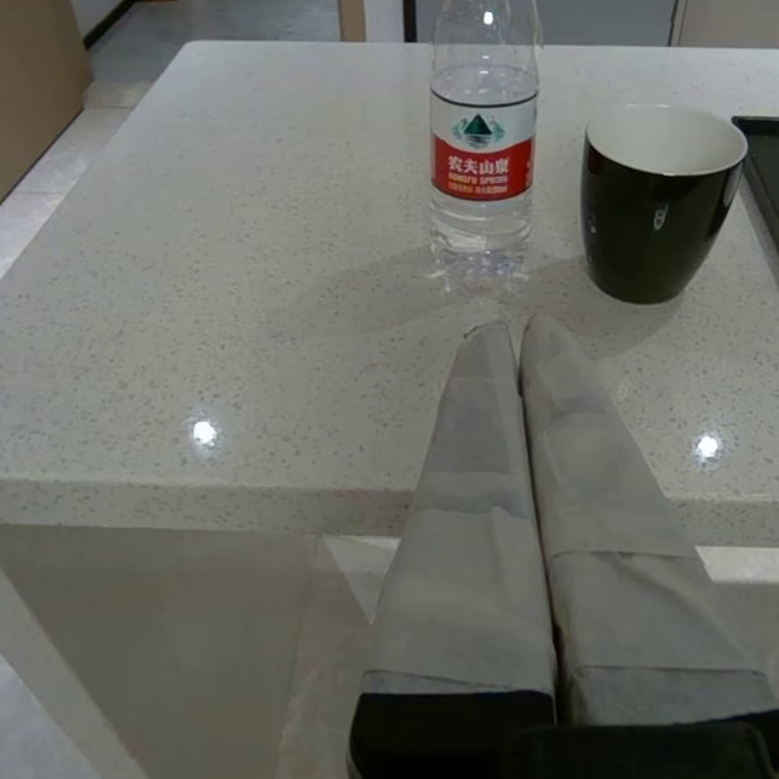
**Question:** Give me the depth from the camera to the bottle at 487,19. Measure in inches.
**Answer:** The camera is 16.2 inches from the bottle at 487,19.

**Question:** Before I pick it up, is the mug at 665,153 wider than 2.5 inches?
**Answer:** Yes.

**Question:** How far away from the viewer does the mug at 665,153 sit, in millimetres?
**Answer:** The mug at 665,153 sits about 482 millimetres away.

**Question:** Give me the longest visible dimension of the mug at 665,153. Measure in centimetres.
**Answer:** 12.0 centimetres or so.

